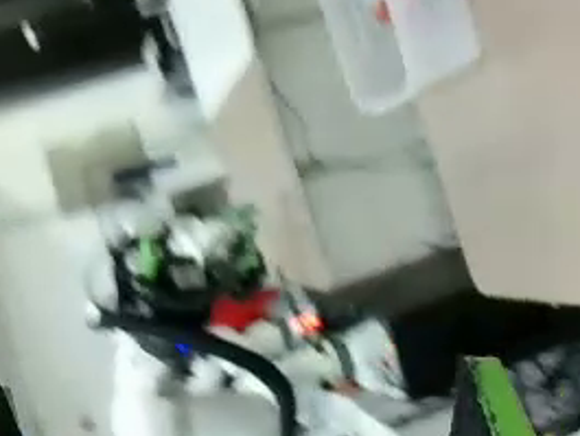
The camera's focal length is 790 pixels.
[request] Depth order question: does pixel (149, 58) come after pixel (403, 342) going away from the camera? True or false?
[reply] True.
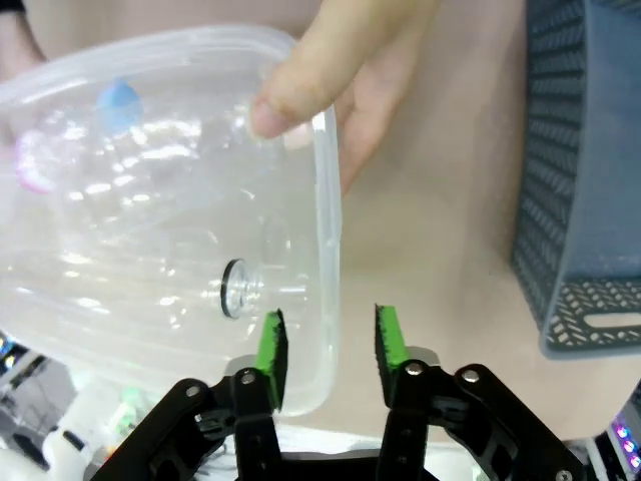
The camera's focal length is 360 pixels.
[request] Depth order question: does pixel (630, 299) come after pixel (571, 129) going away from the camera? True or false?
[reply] True.
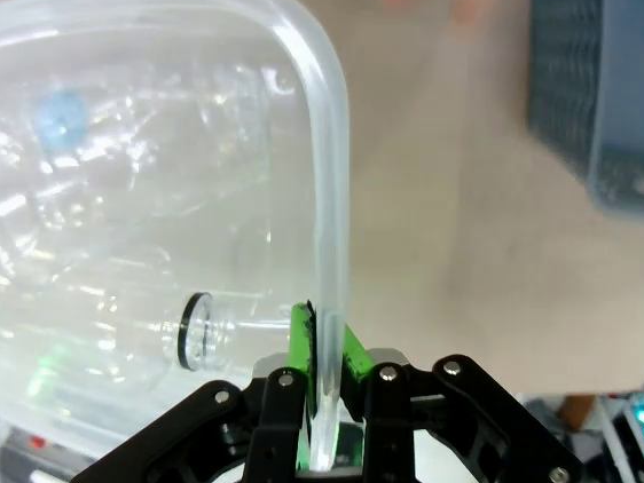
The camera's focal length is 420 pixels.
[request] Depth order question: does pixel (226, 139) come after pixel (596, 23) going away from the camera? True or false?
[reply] True.
